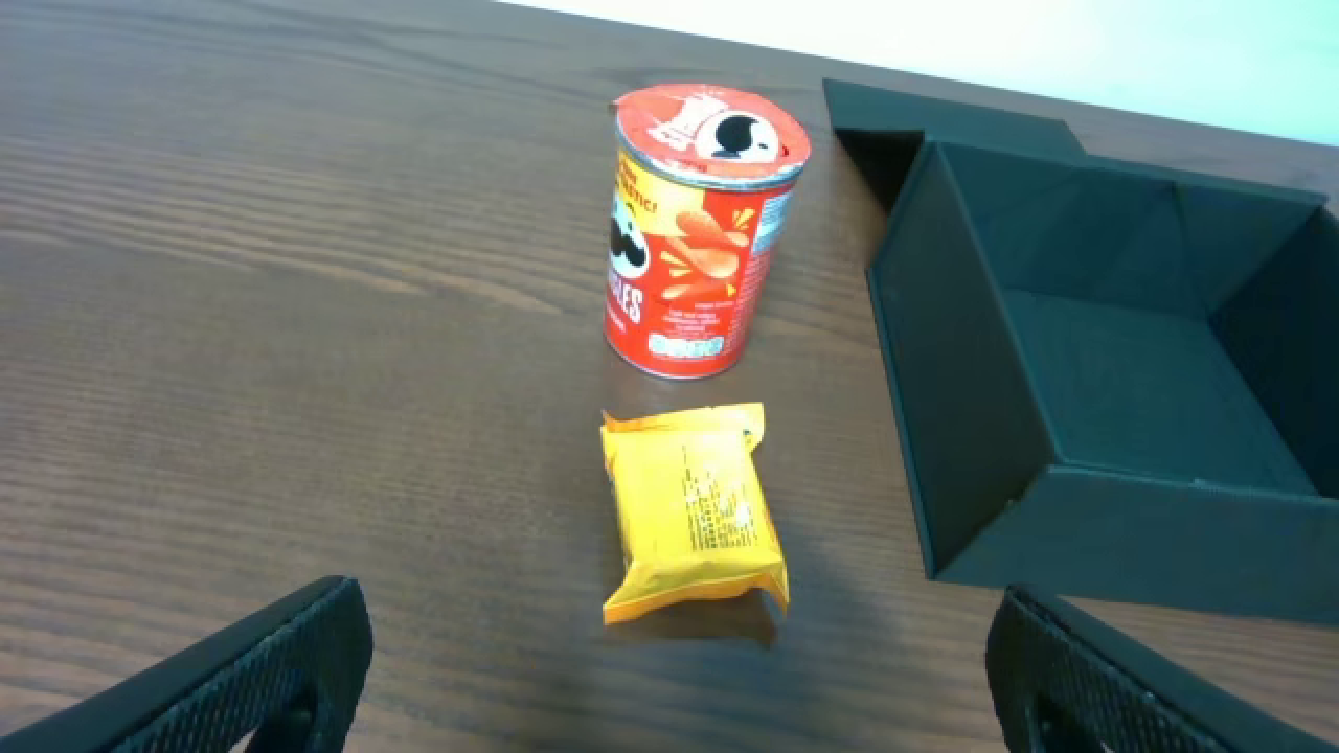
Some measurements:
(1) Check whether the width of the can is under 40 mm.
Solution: Nope.
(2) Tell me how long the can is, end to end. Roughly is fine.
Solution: 117 mm.
